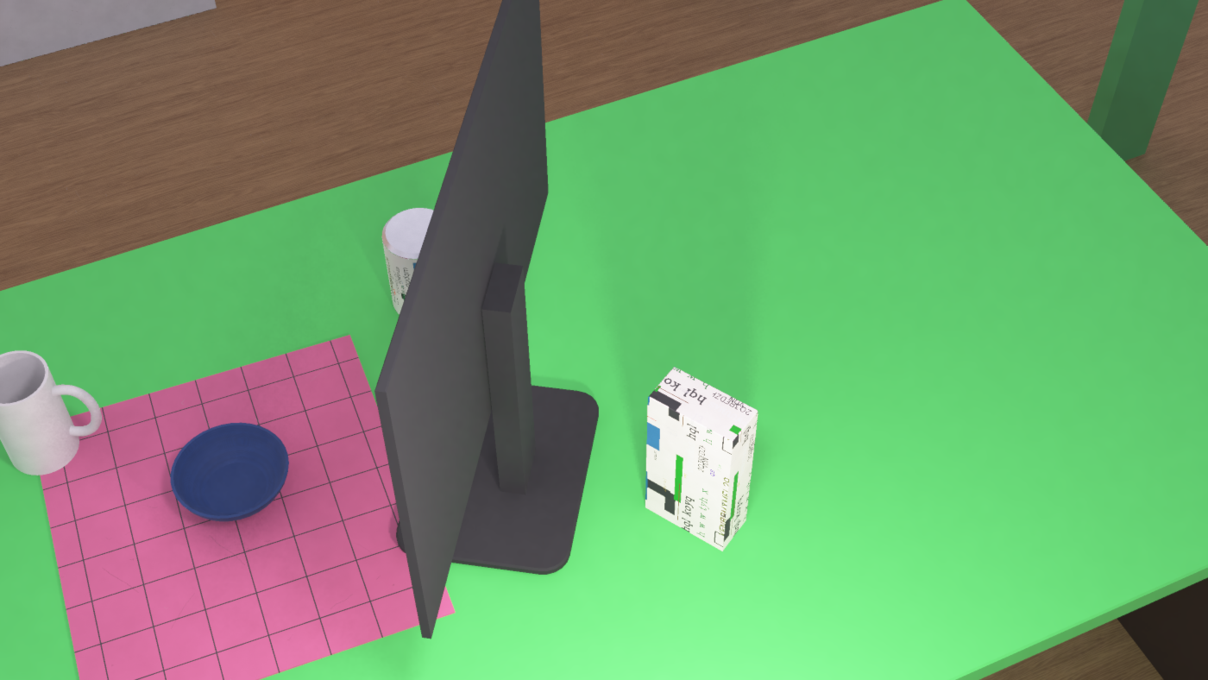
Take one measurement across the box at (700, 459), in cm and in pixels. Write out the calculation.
Actual size ≈ 10.0 cm
Edges: (646, 453), (751, 465)
Size in pixels = √((751 - 646)² + (465 - 453)²) = 106 px
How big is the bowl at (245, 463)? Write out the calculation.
Actual size ≈ 11.3 cm
Edges: (177, 498), (284, 445)
Size in pixels = √((284 - 177)² + (498 - 445)²) = 119 px
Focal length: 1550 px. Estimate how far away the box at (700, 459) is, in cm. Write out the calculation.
Distance = focal length · actual size / size in pixels = 1550 · 10.0 / 106 = 146.2 cm
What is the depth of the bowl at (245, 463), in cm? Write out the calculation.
Distance = focal length · actual size / size in pixels = 1550 · 11.3 / 119 = 147.2 cm
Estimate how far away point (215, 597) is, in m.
1.460
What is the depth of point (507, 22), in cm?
129.1
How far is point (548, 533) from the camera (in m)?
1.492
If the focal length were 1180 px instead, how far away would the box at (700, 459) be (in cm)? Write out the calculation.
Distance = focal length · actual size / size in pixels = 1180 · 10.0 / 106 = 111.3 cm
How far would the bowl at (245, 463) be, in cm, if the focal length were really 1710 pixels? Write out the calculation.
Distance = focal length · actual size / size in pixels = 1710 · 11.3 / 119 = 162.4 cm
